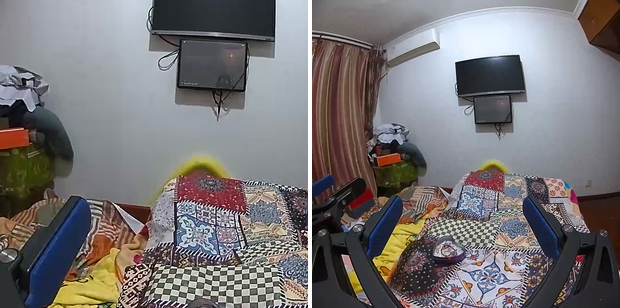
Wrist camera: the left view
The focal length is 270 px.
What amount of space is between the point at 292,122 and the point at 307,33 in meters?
0.58

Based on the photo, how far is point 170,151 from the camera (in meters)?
1.68

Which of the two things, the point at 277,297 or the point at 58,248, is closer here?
the point at 58,248

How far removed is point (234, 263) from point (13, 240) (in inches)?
28.52

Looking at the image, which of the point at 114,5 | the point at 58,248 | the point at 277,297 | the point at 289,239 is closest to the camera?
the point at 58,248

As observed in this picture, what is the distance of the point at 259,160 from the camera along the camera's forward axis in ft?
5.22

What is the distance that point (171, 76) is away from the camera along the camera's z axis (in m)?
1.57

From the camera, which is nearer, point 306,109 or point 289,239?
point 289,239

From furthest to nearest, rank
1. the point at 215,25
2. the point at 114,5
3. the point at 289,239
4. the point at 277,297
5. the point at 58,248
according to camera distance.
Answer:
the point at 114,5 → the point at 215,25 → the point at 289,239 → the point at 277,297 → the point at 58,248

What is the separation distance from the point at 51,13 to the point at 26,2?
0.29m

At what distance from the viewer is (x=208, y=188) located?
0.92m

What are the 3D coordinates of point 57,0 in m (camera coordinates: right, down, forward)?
(-0.729, -1.037, 1.597)

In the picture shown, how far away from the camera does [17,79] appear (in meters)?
1.45

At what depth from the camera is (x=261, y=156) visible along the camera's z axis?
5.192 feet

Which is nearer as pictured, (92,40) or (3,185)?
(3,185)

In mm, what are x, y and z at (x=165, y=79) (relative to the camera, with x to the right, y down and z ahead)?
(62, -443, 1583)

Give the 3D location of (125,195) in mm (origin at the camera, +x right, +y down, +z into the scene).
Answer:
(-194, 283, 1807)

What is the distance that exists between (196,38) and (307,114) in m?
0.84

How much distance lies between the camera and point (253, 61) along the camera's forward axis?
1455mm

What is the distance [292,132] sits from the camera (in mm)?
1509

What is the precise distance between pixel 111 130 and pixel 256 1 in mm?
1202

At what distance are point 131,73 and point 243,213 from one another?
1.12 meters

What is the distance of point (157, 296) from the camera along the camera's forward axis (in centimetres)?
45.1
